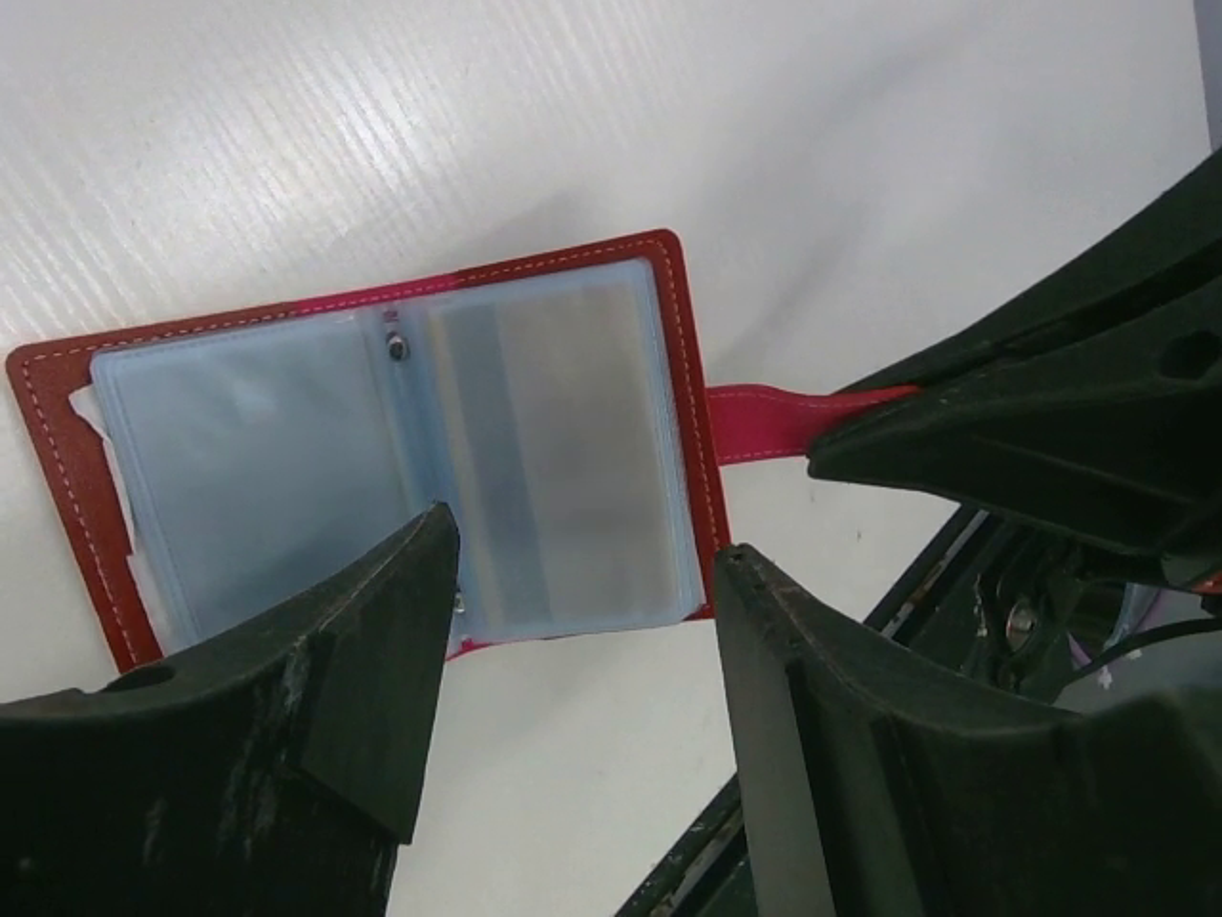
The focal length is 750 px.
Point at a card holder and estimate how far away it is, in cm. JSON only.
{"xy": [277, 444], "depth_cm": 17.4}
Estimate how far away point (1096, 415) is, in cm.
14.7
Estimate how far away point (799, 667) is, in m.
0.084
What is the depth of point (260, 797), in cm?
7.0
